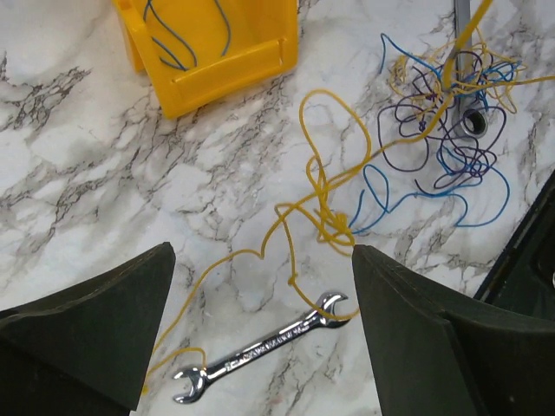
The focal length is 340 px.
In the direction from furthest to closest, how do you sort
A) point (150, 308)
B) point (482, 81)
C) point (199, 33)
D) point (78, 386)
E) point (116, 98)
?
point (482, 81), point (199, 33), point (116, 98), point (150, 308), point (78, 386)

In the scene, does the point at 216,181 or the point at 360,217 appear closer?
the point at 216,181

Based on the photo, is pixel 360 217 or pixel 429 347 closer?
pixel 429 347

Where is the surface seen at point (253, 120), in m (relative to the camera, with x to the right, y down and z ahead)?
(-0.023, -0.080, 0.295)

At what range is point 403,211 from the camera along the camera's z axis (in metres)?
0.318

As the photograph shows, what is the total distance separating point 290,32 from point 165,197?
160mm

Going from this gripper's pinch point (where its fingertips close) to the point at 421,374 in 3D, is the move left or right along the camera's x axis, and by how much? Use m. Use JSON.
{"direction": "right", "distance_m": 0.043}

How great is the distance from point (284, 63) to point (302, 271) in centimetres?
17.2

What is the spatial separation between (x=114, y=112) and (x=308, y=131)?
0.529 feet

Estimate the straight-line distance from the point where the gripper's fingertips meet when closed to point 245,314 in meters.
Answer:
0.131

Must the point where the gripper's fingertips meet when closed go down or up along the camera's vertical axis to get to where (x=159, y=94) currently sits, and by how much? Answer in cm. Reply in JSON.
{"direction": "up", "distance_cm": 10.0}

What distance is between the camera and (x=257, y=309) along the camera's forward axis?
0.875 ft

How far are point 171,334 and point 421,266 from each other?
224 millimetres

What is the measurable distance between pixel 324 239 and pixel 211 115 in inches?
5.61

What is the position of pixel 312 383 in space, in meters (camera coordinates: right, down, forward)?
(0.026, 0.136, 0.267)

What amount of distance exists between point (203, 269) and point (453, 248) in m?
0.234

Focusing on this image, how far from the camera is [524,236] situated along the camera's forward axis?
35.0 centimetres

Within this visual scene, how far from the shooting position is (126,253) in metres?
0.249

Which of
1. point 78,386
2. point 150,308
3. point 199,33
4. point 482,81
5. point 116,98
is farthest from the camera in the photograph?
point 482,81

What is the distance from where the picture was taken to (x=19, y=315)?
0.238 feet

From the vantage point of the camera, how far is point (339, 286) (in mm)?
288

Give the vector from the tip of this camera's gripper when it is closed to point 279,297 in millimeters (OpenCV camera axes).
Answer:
(6, 50, 124)

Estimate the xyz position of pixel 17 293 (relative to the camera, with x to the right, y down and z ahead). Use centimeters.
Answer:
(-17.7, 5.5, 22.7)

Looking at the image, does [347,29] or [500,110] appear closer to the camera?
[347,29]

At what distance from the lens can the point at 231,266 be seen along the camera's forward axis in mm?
267

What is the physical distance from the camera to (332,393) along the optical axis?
27.0 cm

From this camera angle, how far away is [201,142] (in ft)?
0.916
